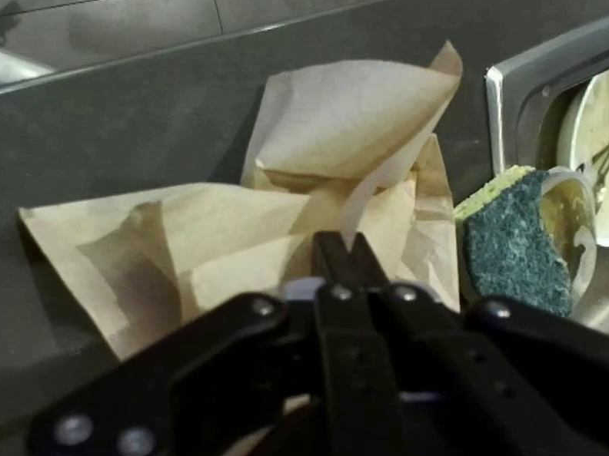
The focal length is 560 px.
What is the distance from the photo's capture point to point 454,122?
321mm

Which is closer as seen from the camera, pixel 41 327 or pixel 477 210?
pixel 41 327

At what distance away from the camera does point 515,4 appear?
1.123 ft

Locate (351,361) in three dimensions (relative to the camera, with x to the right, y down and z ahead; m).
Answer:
(0.008, 0.023, 0.097)

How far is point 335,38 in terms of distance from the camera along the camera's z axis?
0.849 feet

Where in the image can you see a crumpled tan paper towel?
(234,220)

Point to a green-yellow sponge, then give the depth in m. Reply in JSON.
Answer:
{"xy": [517, 243], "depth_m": 0.340}

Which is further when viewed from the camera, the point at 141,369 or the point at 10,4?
the point at 10,4

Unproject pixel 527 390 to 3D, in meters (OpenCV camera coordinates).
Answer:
(0.035, 0.026, 0.094)

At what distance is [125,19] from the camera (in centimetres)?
100.0

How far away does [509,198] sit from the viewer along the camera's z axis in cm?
32.6

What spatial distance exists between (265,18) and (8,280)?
1123mm

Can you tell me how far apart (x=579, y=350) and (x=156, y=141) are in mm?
154

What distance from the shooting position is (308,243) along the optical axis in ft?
0.582

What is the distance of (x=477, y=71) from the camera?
328 millimetres

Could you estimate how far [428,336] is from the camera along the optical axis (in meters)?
0.108

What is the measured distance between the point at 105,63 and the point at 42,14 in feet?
2.817

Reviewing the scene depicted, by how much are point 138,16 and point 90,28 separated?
0.098m

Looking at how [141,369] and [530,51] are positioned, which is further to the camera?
[530,51]
